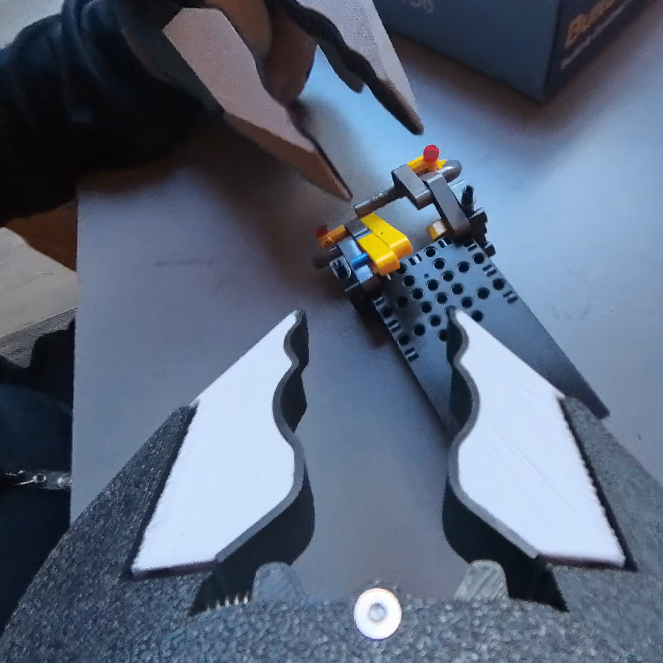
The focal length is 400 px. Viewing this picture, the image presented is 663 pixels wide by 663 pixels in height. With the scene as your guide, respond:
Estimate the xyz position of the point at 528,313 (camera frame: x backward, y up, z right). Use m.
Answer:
(-0.165, 0.008, 0.087)

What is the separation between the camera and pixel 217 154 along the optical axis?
0.991 feet

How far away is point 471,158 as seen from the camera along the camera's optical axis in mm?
231

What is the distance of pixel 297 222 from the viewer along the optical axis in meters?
0.255

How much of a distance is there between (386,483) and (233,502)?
0.400ft

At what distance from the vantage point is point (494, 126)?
23.4 centimetres

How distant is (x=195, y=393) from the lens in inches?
9.12

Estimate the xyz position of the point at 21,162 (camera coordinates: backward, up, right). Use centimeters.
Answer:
(-31.6, 11.4, -20.8)

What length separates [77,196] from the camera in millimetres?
333

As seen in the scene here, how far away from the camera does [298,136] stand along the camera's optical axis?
0.604 ft

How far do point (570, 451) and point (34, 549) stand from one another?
0.982 feet

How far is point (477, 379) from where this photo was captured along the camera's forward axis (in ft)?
0.316

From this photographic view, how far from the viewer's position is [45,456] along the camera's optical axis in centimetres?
29.7

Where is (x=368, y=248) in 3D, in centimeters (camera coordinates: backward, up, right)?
(-17.3, 3.5, 1.8)
